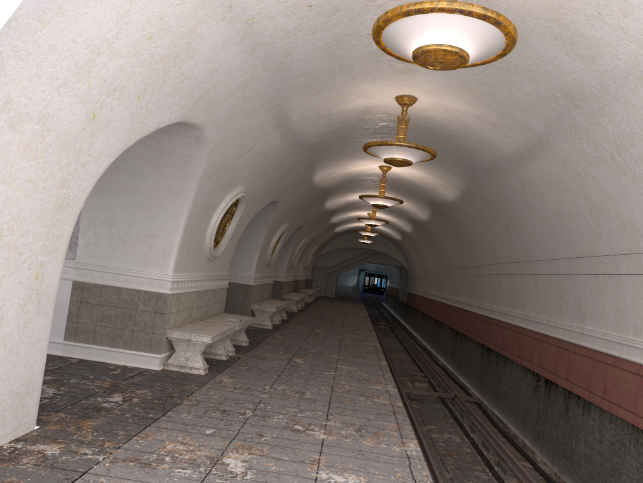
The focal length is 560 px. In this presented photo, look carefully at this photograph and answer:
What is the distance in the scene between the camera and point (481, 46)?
3.79 metres

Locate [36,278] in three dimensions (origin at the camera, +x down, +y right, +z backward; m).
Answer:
(0.28, -2.10, -4.11)

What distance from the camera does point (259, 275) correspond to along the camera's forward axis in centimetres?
1385

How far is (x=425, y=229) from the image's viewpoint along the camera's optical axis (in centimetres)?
1903

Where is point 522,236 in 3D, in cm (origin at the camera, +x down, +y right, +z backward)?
(-9, 358, -990)

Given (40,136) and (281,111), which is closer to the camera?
(40,136)

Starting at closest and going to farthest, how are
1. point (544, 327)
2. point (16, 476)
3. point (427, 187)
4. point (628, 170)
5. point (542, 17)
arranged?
point (16, 476) < point (542, 17) < point (628, 170) < point (544, 327) < point (427, 187)

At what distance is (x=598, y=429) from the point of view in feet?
23.6

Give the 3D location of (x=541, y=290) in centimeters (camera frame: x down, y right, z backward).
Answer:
(84, 376, -951)

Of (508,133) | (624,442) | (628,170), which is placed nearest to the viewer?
(628,170)

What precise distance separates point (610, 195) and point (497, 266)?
6.00 metres

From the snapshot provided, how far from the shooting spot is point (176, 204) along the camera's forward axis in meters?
7.06

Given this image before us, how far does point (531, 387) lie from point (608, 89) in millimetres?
6292

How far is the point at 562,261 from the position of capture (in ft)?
27.6

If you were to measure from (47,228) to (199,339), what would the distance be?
3.37 m

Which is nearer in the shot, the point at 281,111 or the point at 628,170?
the point at 628,170

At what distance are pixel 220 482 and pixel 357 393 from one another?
145 inches

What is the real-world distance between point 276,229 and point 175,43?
9806mm

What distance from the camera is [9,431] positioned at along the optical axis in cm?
402

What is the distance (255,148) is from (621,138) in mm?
4540

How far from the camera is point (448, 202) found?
43.7ft

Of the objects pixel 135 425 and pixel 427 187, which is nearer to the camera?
pixel 135 425

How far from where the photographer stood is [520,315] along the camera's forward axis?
10616 millimetres
